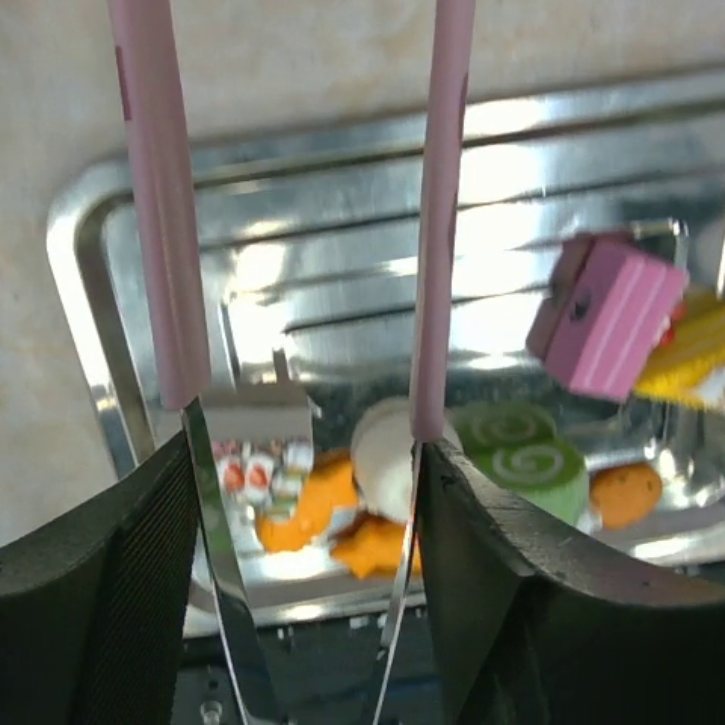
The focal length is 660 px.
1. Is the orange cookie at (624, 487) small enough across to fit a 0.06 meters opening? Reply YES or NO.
YES
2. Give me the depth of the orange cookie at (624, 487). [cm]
35.6
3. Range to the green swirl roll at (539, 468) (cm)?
32.3
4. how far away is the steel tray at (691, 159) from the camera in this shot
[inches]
11.4
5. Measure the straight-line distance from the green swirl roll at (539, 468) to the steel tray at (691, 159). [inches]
6.2
